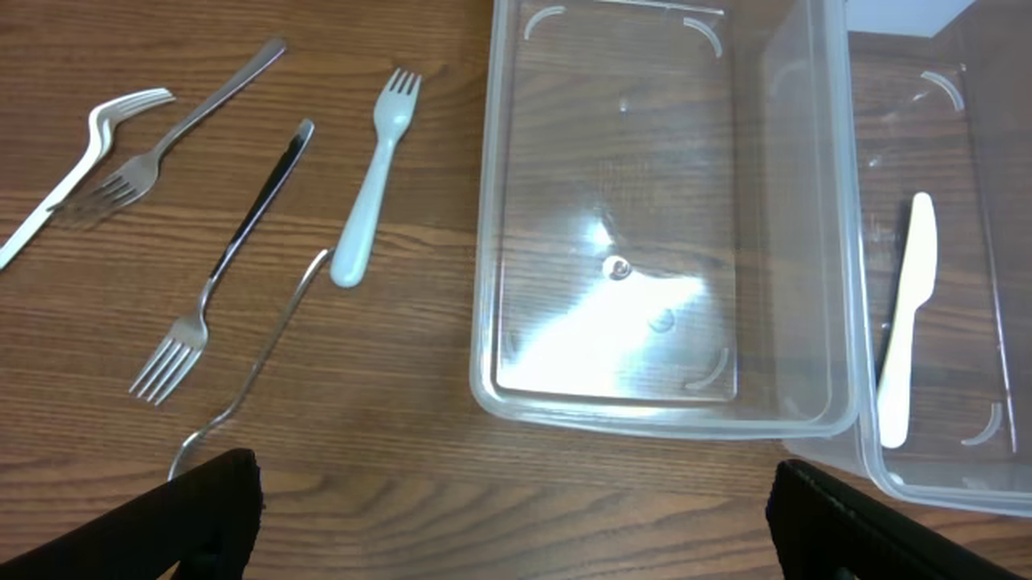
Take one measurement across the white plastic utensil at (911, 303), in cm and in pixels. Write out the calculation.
True size ≈ 17.9 cm
Edge pixels: (886, 447), (931, 198)
Apparent size = √((931 - 886)² + (447 - 198)²) = 253 px
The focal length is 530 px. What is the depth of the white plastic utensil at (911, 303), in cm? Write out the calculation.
Depth = focal length · true size / apparent size = 530 · 17.9 / 253 = 37.5 cm
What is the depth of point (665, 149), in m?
0.371
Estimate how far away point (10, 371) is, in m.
0.316
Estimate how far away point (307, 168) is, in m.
0.352
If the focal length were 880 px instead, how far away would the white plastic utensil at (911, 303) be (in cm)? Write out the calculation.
Depth = focal length · true size / apparent size = 880 · 17.9 / 253 = 62.3 cm
